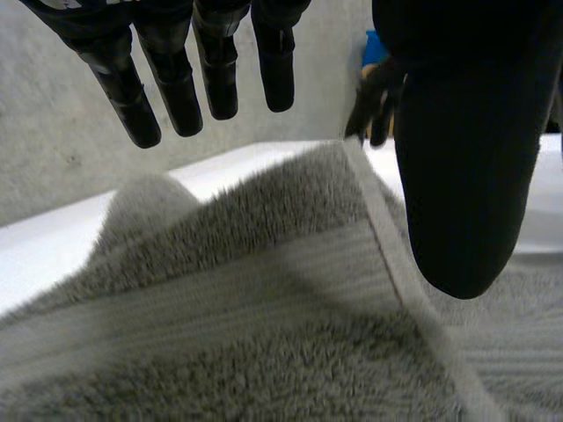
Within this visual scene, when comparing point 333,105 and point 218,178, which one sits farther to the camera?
point 333,105

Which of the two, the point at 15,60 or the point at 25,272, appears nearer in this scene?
the point at 25,272

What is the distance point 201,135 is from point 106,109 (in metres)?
0.214

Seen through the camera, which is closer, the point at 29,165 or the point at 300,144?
the point at 29,165

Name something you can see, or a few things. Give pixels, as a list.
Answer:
- fuzzy towel (265, 290)

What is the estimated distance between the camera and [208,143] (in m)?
0.824

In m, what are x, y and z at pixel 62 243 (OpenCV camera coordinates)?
(-0.272, 0.036, 0.423)

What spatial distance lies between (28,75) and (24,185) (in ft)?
0.588

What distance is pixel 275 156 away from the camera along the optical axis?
2.232 ft

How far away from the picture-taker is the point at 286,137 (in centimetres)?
101.3

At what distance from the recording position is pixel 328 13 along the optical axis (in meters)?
1.081

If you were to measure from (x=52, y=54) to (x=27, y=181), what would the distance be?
0.714ft

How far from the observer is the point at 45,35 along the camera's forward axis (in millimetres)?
567

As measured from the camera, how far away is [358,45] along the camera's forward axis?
123.1 cm

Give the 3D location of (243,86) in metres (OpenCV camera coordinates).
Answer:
(-0.100, -0.325, 0.878)

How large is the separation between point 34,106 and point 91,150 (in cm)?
10.8

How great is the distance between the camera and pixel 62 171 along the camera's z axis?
608 mm

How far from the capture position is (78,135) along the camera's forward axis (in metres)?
0.620
